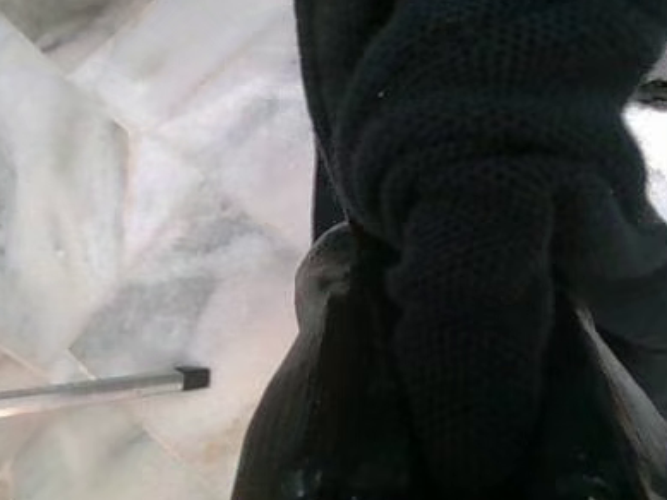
For this photo, is the surface at (81, 19) or the dark garment at (501, 127) closer to the camera?
dark garment at (501, 127)
distance from camera to the surface at (186, 136) in cm? Just the number.
83.8
Which one is farther, camera-wise: the surface at (590, 235) or the surface at (6, 0)?
surface at (6, 0)
How far is the surface at (96, 415) from me, looking through this camera in cm? Just the number.
86.9
Tell me the distance between the camera and the surface at (458, 261). (in cm) Just the number.
5.9
how far between the surface at (38, 252) and the dark garment at (501, 127)
(in cm) Just the number.
91.0
What's the depth of the surface at (38, 252) in this frame in cm? Just the number.
88.6
